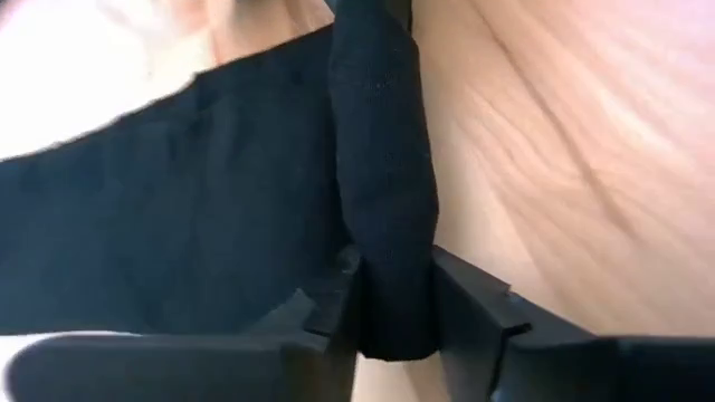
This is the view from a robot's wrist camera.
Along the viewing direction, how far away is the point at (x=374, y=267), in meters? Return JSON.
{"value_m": 0.096}
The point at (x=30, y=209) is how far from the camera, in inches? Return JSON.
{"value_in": 7.8}
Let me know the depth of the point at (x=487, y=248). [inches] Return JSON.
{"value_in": 4.4}
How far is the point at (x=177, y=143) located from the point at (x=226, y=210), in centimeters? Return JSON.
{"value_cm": 5.0}
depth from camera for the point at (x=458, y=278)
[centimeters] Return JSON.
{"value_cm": 8.1}
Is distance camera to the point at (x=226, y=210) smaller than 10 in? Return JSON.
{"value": true}
